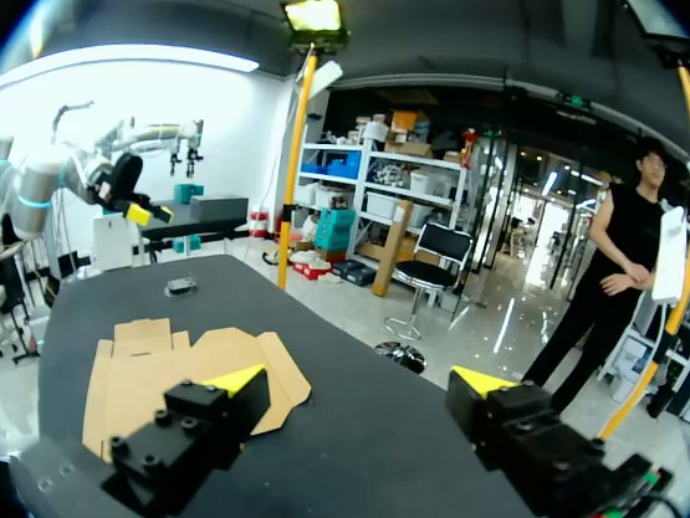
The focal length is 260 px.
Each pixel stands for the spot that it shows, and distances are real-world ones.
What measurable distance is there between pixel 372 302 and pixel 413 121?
1.941 m

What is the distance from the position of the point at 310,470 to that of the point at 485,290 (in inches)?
140.45

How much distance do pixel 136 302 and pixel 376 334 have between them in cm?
166.6

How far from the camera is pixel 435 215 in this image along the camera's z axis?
2.625 meters

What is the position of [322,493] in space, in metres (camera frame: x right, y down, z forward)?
(-0.031, 0.279, 0.216)

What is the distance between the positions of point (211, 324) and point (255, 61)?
10.793 ft

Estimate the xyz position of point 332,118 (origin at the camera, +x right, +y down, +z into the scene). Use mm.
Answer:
(-209, -2164, 3595)

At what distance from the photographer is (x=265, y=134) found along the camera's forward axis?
3.338 m

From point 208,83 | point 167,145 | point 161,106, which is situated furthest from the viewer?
point 208,83

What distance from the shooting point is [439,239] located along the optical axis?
5.193ft

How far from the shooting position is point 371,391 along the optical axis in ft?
1.336

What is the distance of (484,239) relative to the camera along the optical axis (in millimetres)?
3250

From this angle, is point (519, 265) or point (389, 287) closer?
point (389, 287)

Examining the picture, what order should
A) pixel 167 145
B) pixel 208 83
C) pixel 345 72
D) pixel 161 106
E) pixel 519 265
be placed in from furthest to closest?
pixel 519 265
pixel 345 72
pixel 208 83
pixel 161 106
pixel 167 145

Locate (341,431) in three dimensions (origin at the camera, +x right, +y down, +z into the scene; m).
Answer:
(-0.008, 0.250, 0.318)

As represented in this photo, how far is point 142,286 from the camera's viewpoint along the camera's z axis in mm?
582

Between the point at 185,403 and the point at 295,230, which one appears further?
the point at 295,230

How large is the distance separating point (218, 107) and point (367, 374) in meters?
3.529

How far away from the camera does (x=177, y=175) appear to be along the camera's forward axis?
2.576m

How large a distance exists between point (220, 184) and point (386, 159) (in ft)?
7.057

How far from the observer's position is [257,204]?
3.690m

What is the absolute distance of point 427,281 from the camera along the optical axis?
130.7 centimetres

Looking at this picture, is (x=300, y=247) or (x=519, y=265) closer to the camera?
(x=300, y=247)
